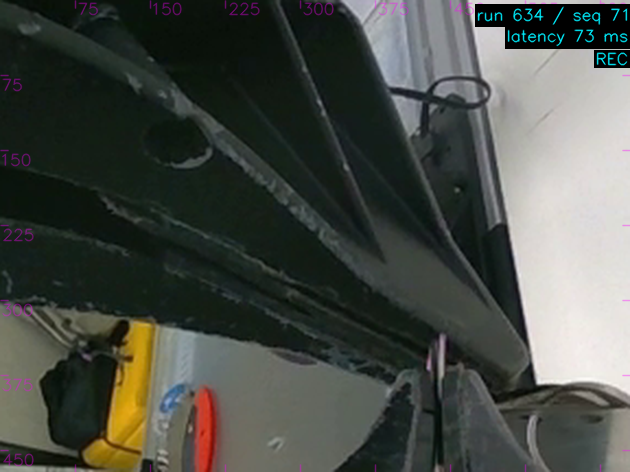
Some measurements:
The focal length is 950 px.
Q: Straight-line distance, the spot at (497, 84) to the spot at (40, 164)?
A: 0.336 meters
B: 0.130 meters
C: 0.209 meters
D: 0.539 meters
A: D
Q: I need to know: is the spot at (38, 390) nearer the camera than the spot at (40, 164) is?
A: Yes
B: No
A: B
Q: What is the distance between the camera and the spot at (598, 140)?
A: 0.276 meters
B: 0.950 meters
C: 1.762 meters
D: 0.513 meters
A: D
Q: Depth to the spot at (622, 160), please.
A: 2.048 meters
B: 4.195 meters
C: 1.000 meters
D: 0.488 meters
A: D
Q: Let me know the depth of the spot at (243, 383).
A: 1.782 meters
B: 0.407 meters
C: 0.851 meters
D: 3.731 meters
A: C
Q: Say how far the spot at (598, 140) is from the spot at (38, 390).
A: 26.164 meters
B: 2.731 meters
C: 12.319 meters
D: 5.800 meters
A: B
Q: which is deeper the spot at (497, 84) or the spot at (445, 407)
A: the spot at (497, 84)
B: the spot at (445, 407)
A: A
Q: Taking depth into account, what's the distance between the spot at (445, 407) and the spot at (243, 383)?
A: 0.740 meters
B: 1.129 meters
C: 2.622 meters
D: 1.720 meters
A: A
